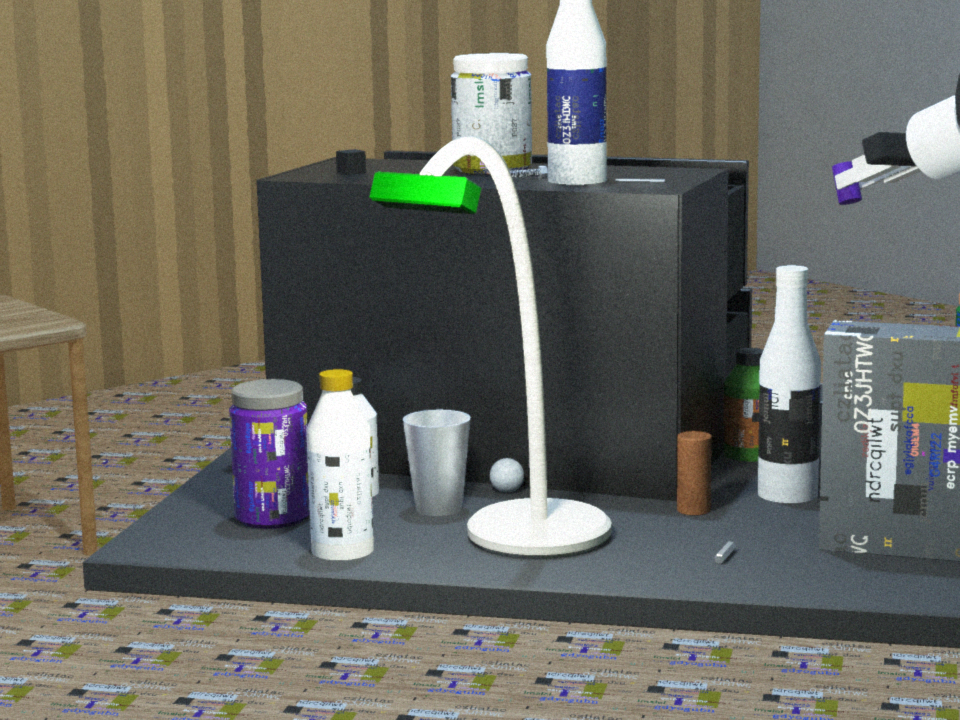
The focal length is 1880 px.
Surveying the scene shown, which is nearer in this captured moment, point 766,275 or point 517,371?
point 517,371

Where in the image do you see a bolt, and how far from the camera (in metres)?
(532, 172), 1.929 metres

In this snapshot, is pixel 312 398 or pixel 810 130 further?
pixel 810 130

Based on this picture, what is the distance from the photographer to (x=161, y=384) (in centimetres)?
501.7

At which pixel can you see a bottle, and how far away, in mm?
(339, 472), 1703 mm

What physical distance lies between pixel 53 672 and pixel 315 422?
157.2cm

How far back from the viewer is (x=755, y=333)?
17.973 feet

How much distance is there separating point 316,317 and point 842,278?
4399 millimetres

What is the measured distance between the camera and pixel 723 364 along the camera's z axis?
6.615 ft

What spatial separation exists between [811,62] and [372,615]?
3372 millimetres

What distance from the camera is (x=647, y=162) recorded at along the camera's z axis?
2.134m

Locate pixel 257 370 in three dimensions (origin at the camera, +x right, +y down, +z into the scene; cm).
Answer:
(-61.1, 2.9, 515.1)

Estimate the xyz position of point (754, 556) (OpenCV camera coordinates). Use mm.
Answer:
(250, 179, 1710)

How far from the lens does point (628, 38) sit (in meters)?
5.910

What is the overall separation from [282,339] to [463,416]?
24.8 centimetres

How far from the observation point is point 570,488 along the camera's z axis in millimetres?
1912

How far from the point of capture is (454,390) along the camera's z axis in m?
1.934

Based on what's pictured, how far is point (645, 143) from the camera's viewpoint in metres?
6.032

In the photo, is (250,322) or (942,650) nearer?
(942,650)
